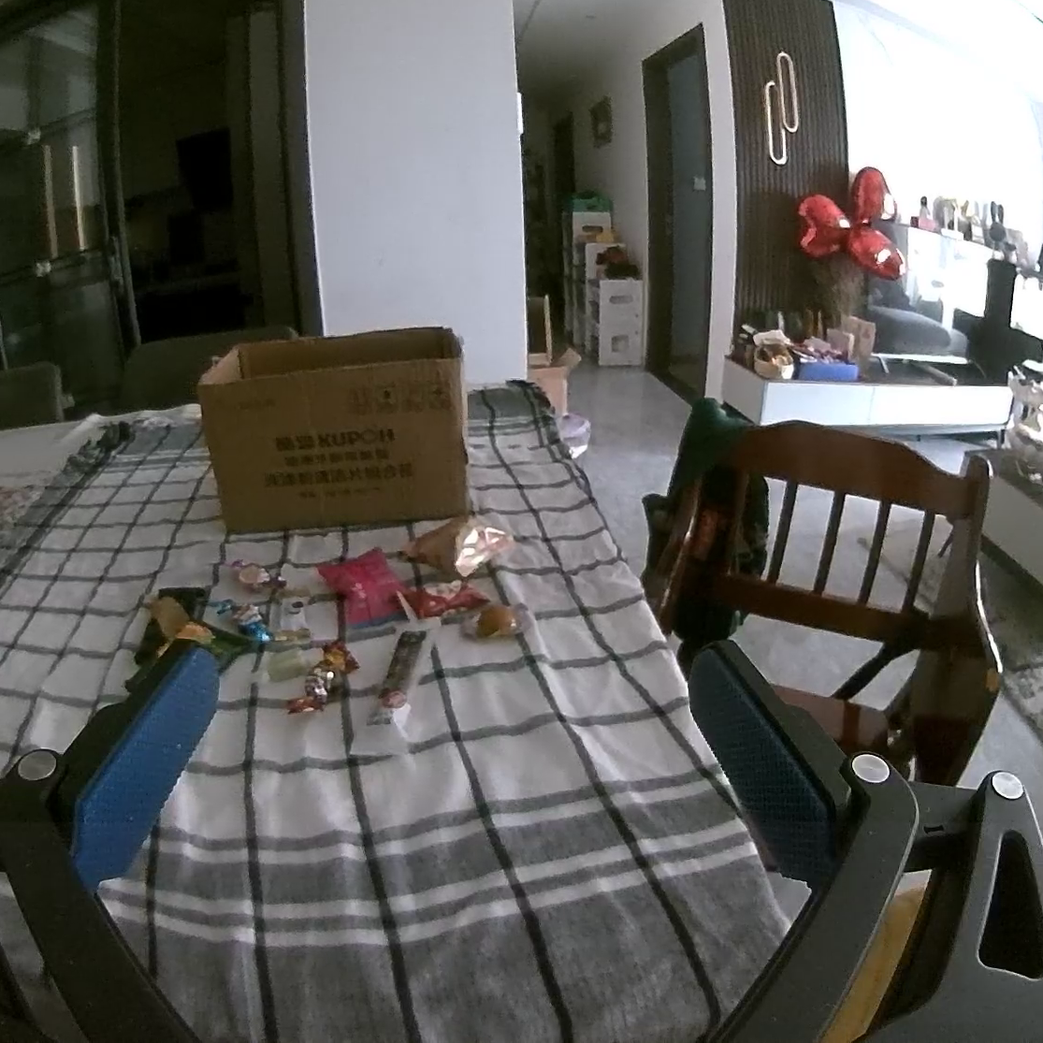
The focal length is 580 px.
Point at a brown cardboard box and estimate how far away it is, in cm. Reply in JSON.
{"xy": [323, 432], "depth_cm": 47.9}
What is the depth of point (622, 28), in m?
2.740
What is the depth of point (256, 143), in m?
1.539
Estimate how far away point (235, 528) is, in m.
0.514
